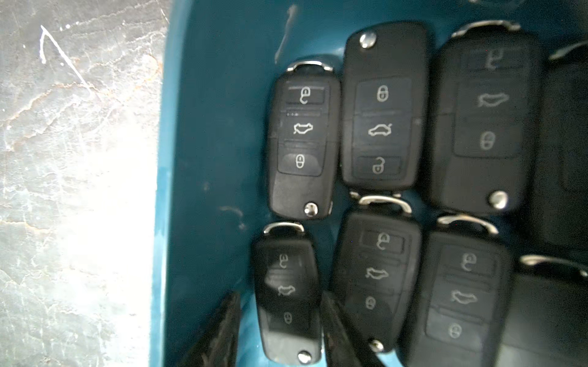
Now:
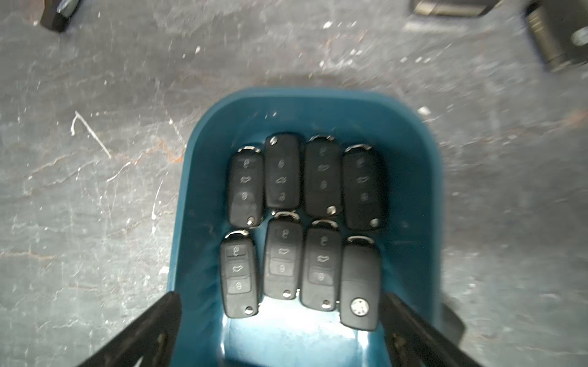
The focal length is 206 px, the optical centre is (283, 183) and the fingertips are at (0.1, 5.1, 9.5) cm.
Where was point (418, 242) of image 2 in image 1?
out of view
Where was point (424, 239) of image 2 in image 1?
out of view
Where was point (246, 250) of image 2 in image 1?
[302, 261]
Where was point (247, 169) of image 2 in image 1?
[307, 107]
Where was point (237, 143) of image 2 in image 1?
[286, 54]
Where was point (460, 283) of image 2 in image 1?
out of view
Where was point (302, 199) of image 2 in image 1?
[425, 171]
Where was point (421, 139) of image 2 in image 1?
out of view
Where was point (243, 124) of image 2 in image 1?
[295, 8]
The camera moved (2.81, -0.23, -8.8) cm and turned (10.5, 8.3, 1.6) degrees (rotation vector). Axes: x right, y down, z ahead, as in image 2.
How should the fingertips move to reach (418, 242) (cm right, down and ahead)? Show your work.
Same point in image 1: out of view, so can't triangulate
Estimated depth ≈ 13.2 cm
Right of the camera ≈ 8.7 cm
Down from the camera ≈ 3.5 cm
From the fingertips = (right, down, depth) - fingertips = (8.7, 3.5, 13.2) - (0.1, 5.1, 9.5) = (8.6, -1.6, 3.7) cm
Would closing now pinch that exact spot? no
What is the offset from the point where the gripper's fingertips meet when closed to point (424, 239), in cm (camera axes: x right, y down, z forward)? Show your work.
Same point in image 1: out of view, so can't triangulate
Estimated depth ≈ 12.7 cm
Right of the camera ≈ 8.7 cm
Down from the camera ≈ 3.2 cm
From the fingertips = (right, down, depth) - fingertips = (8.7, 3.2, 12.7) - (0.1, 5.1, 9.5) = (8.6, -1.9, 3.2) cm
Would closing now pinch that exact spot? no
